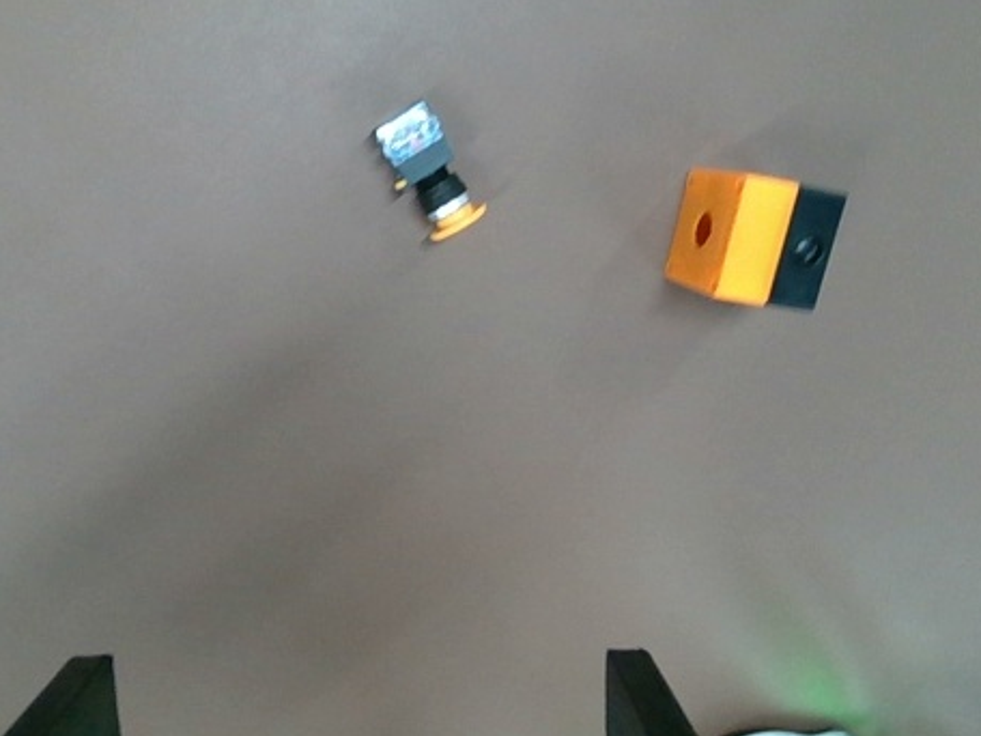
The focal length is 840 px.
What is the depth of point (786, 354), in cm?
57.9
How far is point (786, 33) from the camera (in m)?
0.519
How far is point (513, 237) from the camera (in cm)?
53.2
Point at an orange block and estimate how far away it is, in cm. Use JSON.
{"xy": [734, 211], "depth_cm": 47.4}
